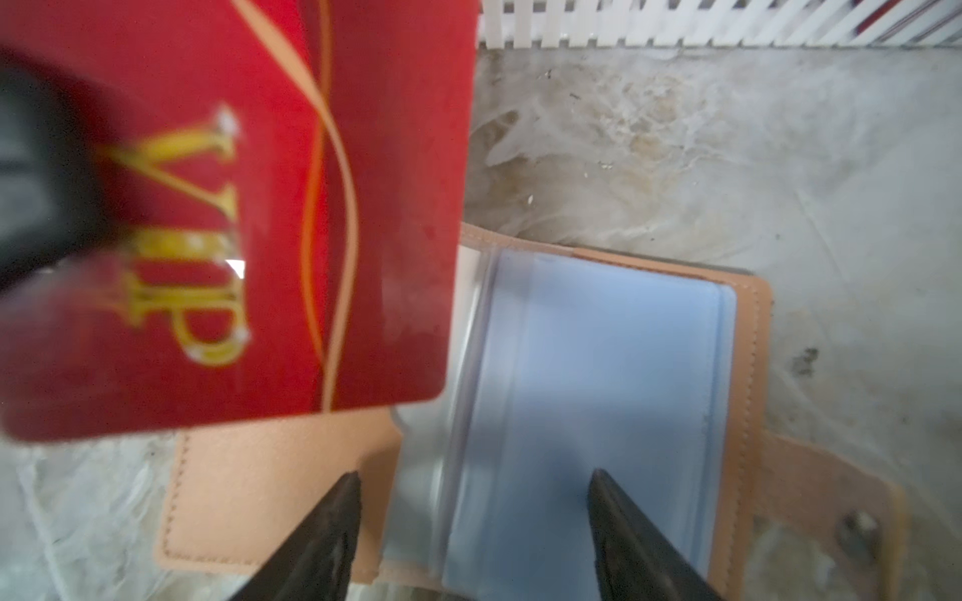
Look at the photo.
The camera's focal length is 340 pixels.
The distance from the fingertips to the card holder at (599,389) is 4 centimeters.
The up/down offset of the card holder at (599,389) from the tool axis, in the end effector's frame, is 2 centimeters up.
